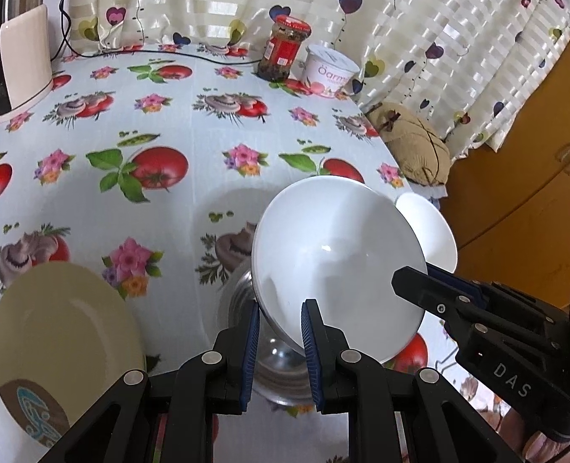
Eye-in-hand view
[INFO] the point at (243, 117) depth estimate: 0.351 meters.
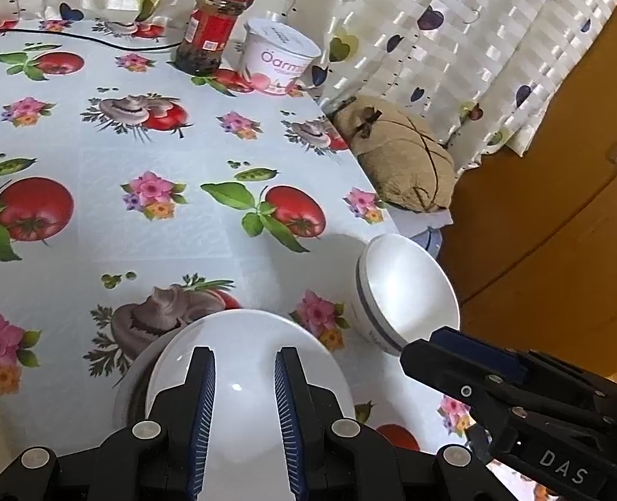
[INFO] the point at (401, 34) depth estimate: 0.606 meters.
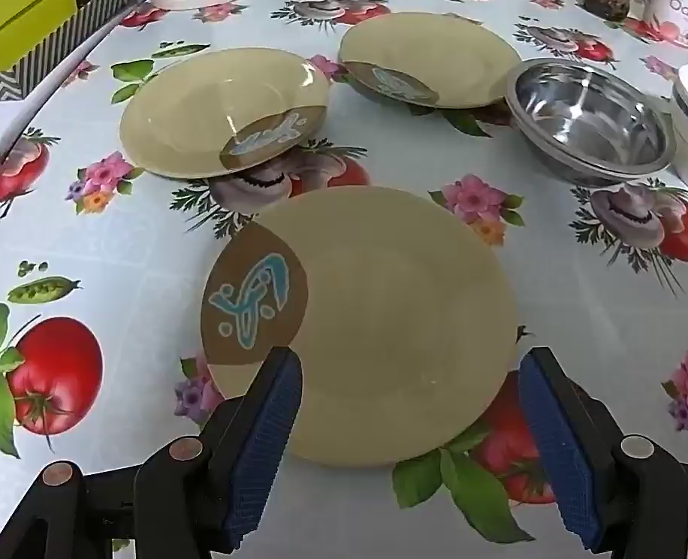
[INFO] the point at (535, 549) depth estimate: 0.161 meters.
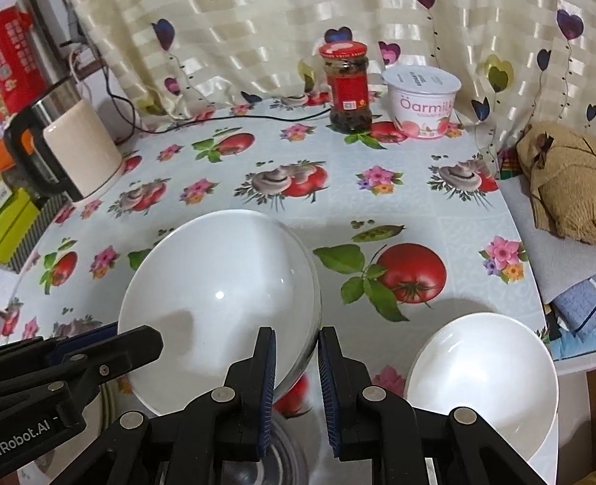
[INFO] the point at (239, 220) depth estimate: 0.160 meters.
